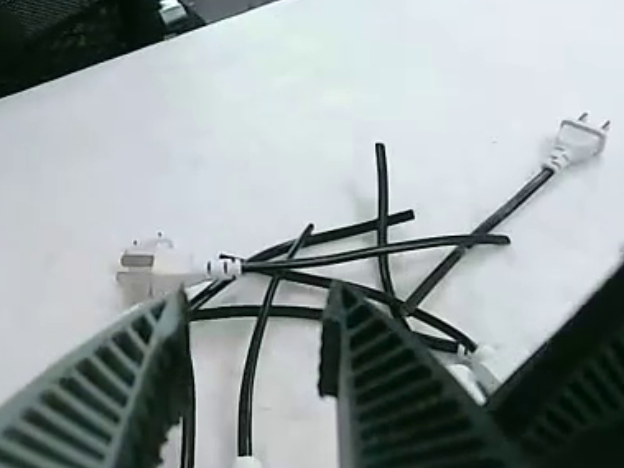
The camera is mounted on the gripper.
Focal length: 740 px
Tell me the distance from the camera to pixel (163, 414). Give it in centimetres. Answer in JSON. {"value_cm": 11}
Tell me the distance from the camera to pixel (211, 439). Give it in centimetres. Answer in JSON. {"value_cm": 30}
Tell me the distance from the camera to pixel (191, 145). Give it in centimetres. Answer in JSON. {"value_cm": 43}
Tell me the distance from the camera to pixel (361, 310). Give it in centimetres. Answer in JSON. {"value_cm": 13}
Tell me the distance from the camera to pixel (84, 140). Give it in centimetres. Answer in JSON. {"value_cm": 44}
Tell me the distance from the camera to pixel (558, 139). Give it in centimetres. Answer in JSON. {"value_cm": 41}
